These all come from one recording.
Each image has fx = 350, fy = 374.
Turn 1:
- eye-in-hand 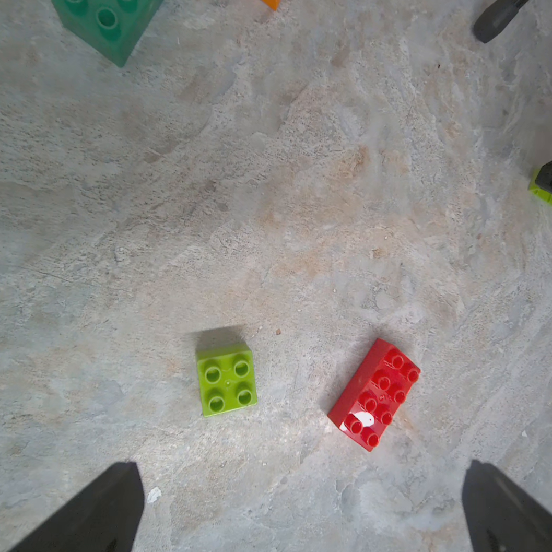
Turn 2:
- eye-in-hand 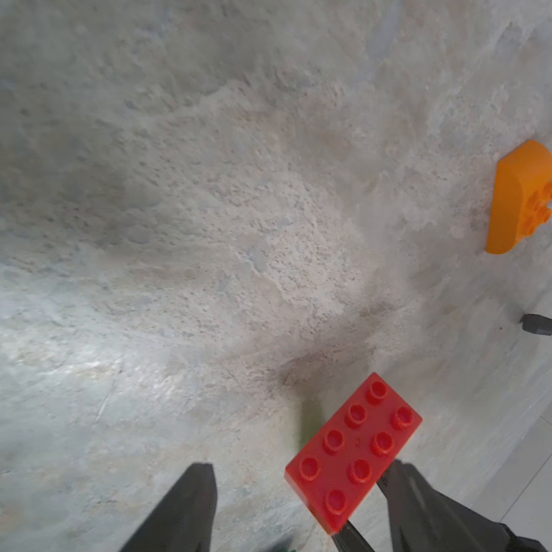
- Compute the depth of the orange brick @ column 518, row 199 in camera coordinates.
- Roughly 201 mm
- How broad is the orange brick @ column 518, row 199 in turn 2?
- Roughly 34 mm
